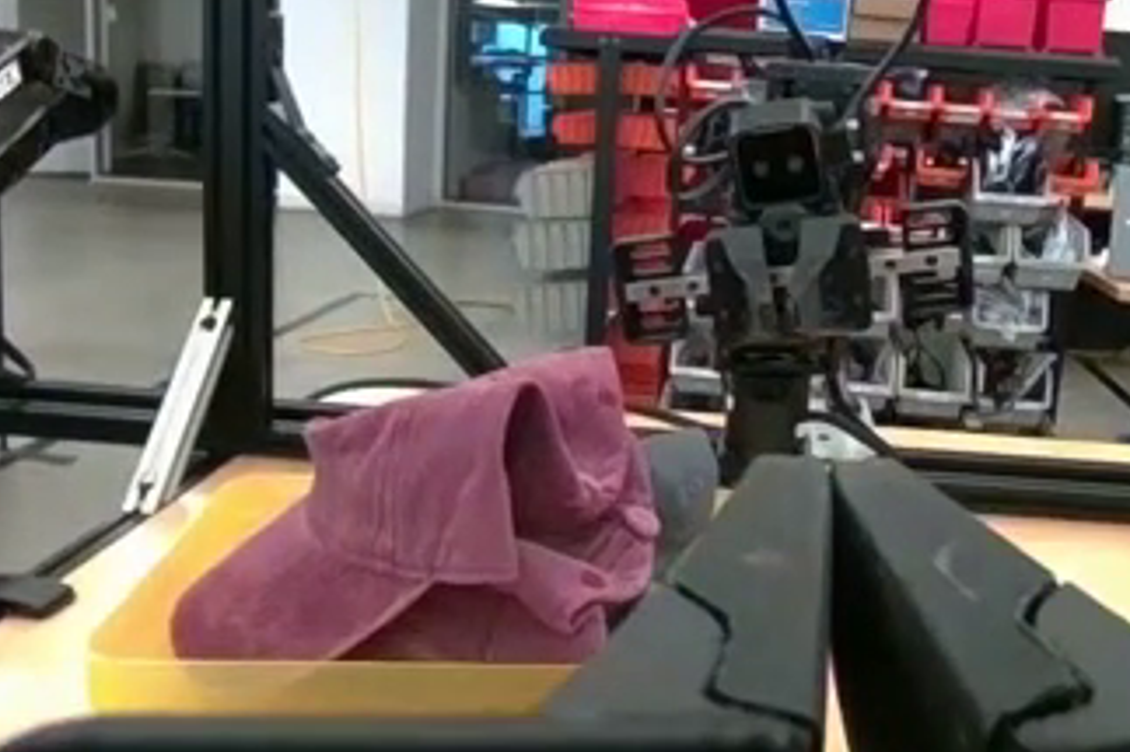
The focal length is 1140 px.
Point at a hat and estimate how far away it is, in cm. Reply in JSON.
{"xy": [463, 543], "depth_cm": 37.2}
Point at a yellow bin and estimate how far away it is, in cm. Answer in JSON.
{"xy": [141, 680], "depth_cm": 37.7}
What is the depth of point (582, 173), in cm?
240.0
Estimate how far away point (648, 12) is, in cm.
236.5
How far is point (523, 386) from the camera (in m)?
0.386
